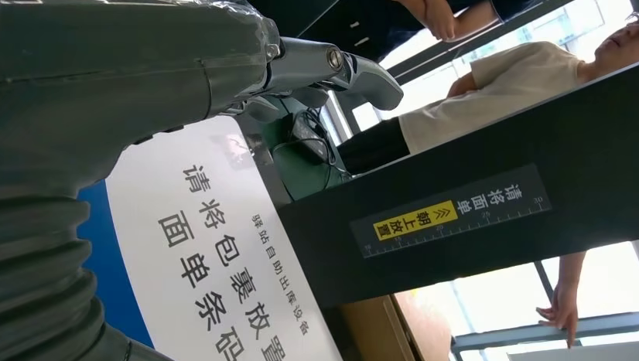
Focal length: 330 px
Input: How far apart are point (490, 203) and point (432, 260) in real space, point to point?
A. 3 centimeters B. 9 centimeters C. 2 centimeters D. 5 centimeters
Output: B
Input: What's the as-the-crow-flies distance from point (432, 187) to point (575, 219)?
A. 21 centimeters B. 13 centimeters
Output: B
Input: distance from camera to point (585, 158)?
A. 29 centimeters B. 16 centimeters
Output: A
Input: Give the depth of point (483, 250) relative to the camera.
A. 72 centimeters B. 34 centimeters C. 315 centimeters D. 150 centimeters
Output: B
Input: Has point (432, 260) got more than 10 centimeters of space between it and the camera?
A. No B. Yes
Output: B
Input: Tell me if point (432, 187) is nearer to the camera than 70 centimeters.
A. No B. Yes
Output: B
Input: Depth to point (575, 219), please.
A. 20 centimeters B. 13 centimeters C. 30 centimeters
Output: C
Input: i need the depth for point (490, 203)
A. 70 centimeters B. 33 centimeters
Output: B
